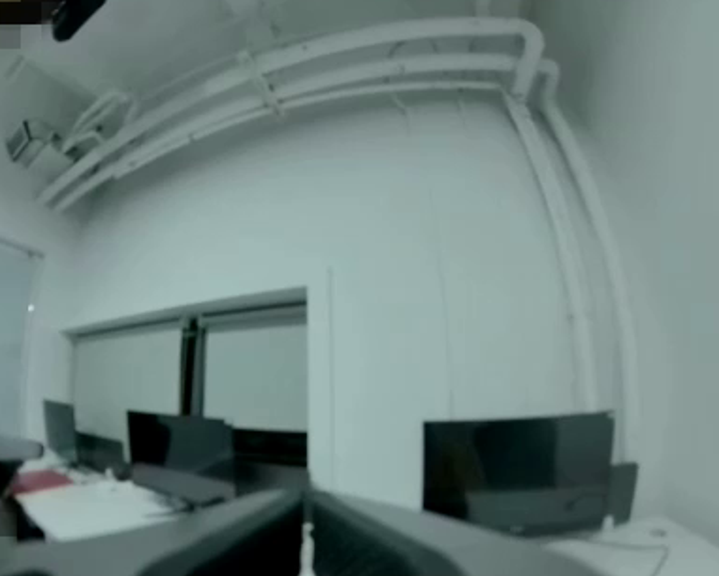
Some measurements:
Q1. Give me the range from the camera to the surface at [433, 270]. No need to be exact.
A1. 48 in

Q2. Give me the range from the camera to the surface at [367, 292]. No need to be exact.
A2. 48 in

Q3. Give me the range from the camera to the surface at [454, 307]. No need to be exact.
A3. 46 in

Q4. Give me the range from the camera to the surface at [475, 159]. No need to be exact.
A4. 55 in

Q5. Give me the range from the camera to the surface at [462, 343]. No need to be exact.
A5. 44 in

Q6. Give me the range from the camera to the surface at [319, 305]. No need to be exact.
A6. 47 in

